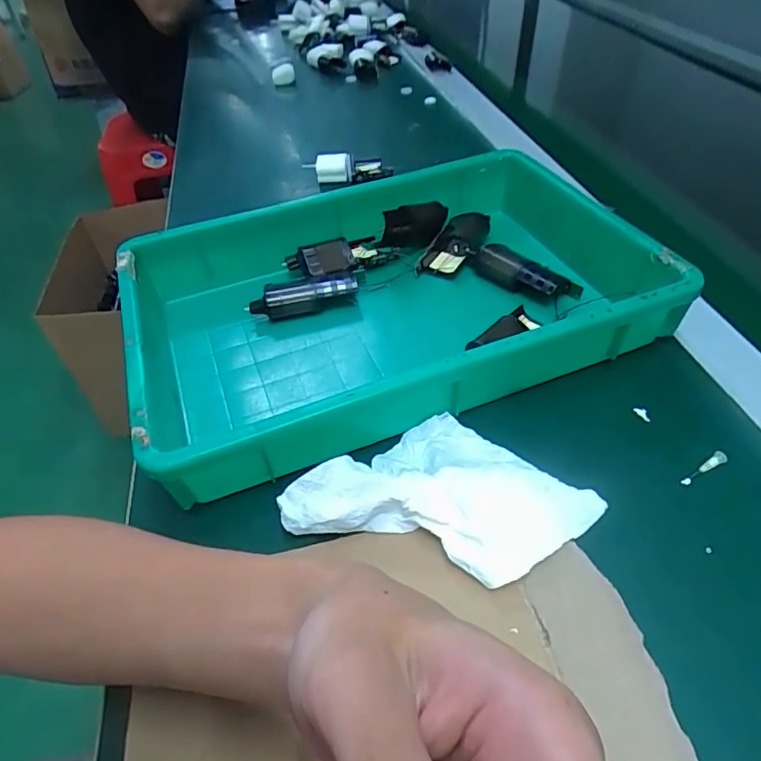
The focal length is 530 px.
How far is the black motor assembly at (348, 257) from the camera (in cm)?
47.1
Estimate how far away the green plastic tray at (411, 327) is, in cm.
40.5
